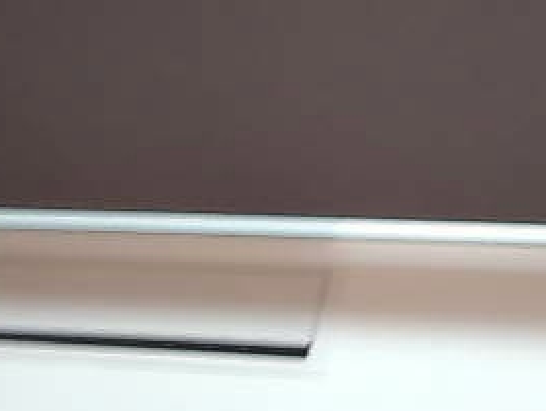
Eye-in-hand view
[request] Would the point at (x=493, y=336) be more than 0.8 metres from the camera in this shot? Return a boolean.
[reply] False
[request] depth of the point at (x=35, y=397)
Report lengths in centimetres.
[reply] 55.6 centimetres.
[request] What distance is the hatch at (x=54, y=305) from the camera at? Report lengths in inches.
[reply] 25.3 inches.
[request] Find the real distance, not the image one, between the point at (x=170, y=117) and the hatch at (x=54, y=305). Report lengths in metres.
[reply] 0.149 metres.
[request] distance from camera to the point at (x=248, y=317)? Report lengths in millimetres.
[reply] 617 millimetres.
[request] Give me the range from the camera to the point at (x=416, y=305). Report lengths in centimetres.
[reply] 61.9 centimetres.
